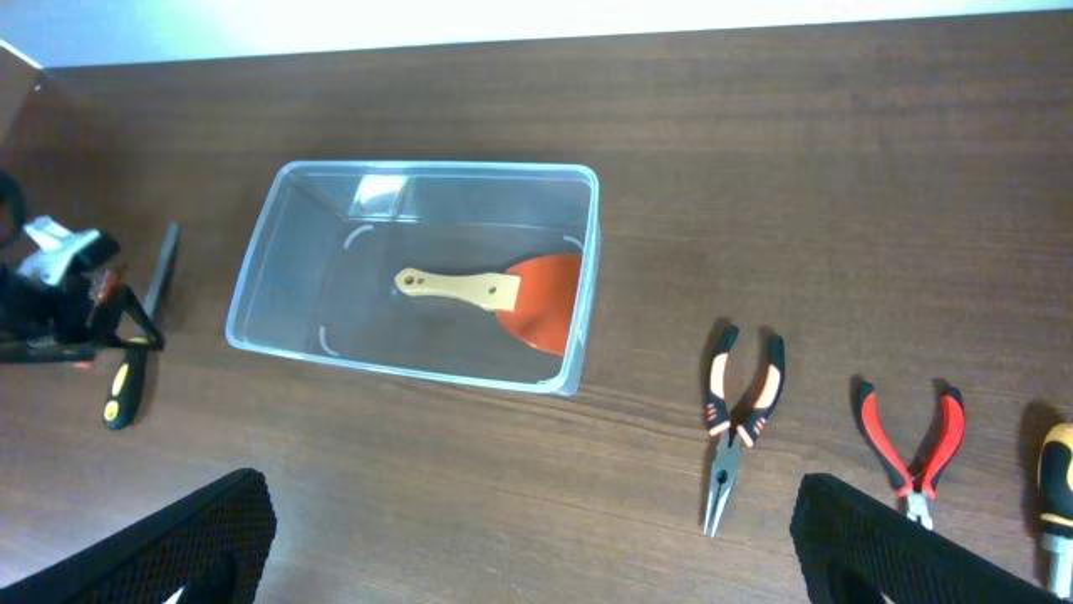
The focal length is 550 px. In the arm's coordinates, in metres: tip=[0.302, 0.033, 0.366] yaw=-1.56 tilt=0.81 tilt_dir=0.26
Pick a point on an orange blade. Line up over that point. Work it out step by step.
Orange blade: at (539, 319)
Spot straight below the gripper: (646, 499)
Offset right in the picture ≈ -0.086 m
Offset up in the picture ≈ 0.154 m
Picture right, in the arm's axes = (cos(yaw), sin(yaw)) = (cos(-1.56), sin(-1.56)) = (0.011, -1.000)
Picture up, in the arm's axes = (-sin(yaw), cos(yaw)) = (1.000, 0.011)
Move = offset right × picture right + offset up × picture up = -0.086 × (0.011, -1.000) + 0.154 × (1.000, 0.011) = (0.153, 0.088) m
Goal = tip + move = (0.302, 0.033) + (0.153, 0.088) = (0.455, 0.121) m
Distance to move = √(0.153² + 0.088²) = 0.177 m
Lined up before moving (within 0.02 m)? 0.177 ≥ 0.02, so no
